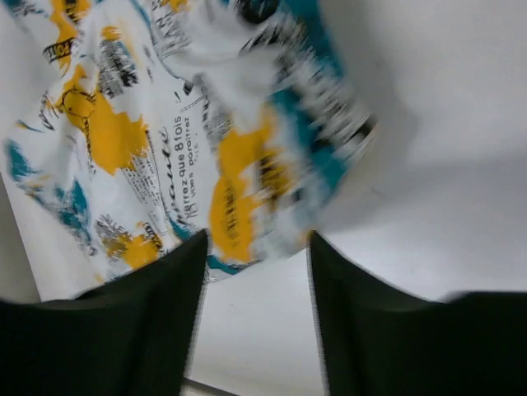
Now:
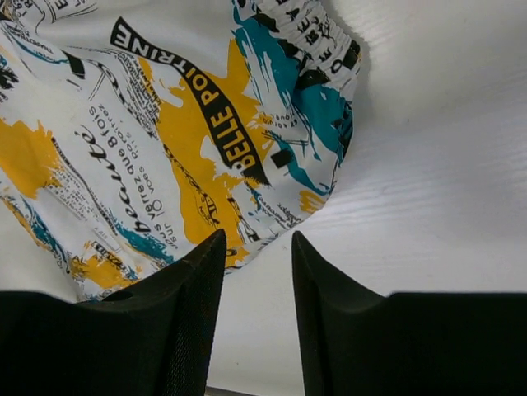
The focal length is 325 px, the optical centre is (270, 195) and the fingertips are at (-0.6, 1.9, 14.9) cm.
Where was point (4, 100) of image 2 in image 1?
[120, 94]
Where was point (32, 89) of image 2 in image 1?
[145, 91]
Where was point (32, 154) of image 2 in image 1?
[122, 140]
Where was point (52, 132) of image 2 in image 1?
[148, 126]
